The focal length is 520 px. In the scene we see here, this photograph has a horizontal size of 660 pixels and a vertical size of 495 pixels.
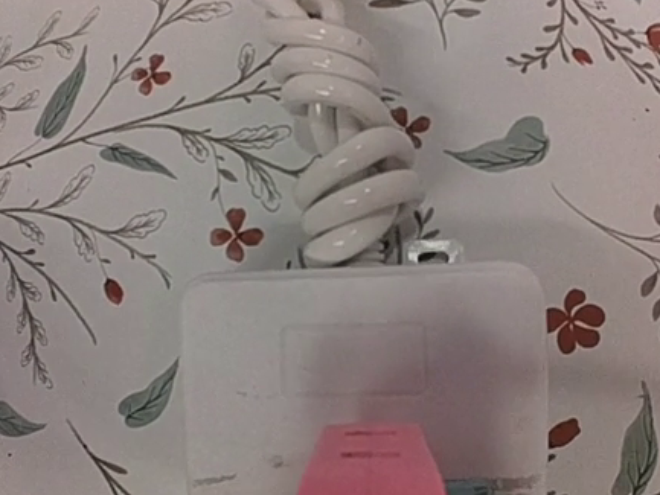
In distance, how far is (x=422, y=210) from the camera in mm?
134

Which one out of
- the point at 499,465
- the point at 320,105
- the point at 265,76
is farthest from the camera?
the point at 265,76

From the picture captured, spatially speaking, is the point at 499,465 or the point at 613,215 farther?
the point at 613,215

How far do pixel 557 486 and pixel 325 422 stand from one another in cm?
6.8

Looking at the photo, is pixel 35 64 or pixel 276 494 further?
pixel 35 64

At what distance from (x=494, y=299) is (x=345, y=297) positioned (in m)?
0.029

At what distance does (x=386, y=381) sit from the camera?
98 millimetres

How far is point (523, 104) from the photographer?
134 mm

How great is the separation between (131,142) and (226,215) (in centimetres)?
4.2

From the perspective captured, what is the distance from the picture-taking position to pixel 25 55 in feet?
0.551

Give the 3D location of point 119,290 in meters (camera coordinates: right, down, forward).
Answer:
(-0.062, 0.012, 0.145)

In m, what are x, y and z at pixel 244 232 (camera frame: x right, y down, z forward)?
(-0.023, -0.004, 0.141)

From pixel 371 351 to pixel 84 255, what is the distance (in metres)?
0.099

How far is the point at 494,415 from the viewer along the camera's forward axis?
0.304 ft

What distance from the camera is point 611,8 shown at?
0.133 m

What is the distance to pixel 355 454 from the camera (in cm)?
7.6

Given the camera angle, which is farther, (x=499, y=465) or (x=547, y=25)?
(x=547, y=25)

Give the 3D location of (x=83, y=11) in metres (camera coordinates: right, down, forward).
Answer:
(-0.093, -0.088, 0.166)

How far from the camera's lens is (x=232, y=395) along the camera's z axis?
10.5 cm

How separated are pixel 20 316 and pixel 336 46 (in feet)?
0.423

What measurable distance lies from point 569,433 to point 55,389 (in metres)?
0.151

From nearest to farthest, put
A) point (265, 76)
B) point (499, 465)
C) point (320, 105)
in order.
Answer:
point (499, 465) → point (320, 105) → point (265, 76)

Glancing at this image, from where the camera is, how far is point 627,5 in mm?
133
